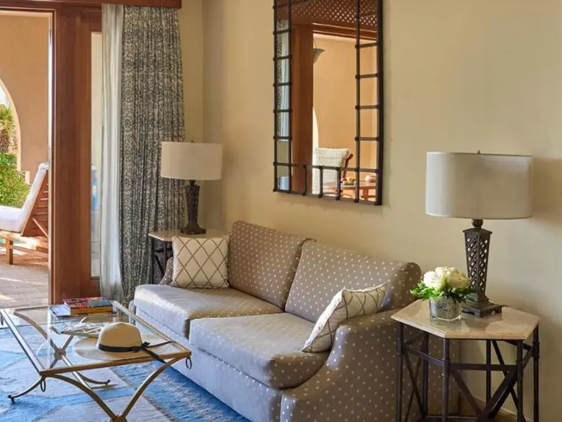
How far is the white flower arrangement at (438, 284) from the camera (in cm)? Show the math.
Opposite edges: (411, 289), (474, 295)
True span ≈ 25.8 cm
Span in the image = √((474 − 411)² + (295 − 289)²) = 63 px
Focal length ≈ 740 px
Distance from the camera = focal length × true span ÷ span in the image = 740 × 25.8 ÷ 63 = 303.0 cm
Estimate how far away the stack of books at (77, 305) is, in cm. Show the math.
Opposite edges: (49, 308), (113, 305)
True span ≈ 32.8 cm
Span in the image = √((113 − 49)² + (308 − 305)²) = 64 px
Distance from the camera = focal length × true span ÷ span in the image = 740 × 32.8 ÷ 64 = 379.2 cm
